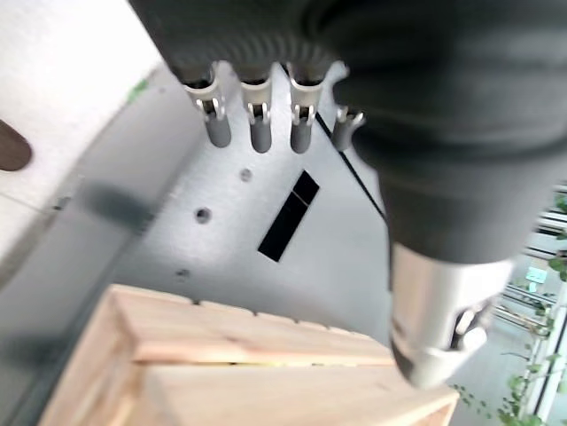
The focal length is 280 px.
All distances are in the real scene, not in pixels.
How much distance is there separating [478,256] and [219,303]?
7.79 inches

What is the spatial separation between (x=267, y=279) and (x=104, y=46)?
501 mm

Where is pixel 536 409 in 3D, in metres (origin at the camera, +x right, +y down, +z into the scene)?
(0.506, 0.367, 0.558)

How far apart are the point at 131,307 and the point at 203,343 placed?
0.143ft

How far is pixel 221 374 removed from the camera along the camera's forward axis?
12.7 cm

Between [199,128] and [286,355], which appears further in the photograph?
[199,128]

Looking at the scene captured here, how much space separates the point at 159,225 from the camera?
17.8 cm

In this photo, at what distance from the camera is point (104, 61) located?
468 millimetres

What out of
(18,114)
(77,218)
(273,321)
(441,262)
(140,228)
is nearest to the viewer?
(441,262)

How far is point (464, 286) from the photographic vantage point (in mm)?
65

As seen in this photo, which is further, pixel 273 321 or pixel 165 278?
pixel 273 321

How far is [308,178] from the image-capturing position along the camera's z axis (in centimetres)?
26.3

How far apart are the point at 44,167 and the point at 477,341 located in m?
0.59

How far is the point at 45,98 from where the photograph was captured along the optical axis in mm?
430

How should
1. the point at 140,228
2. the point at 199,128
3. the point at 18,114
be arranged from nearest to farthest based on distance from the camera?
the point at 140,228, the point at 199,128, the point at 18,114

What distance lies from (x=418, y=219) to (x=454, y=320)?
0.103ft

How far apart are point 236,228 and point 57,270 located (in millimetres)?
155

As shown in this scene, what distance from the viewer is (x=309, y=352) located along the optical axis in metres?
0.21

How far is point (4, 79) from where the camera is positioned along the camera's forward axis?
1.292ft

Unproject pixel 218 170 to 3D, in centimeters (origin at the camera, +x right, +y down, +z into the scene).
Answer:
(-5.0, -4.2, 19.8)

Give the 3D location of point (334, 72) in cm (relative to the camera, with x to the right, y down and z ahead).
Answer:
(4.2, -14.4, 25.4)

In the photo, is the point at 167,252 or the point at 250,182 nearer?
the point at 167,252

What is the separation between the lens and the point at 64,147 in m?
0.46
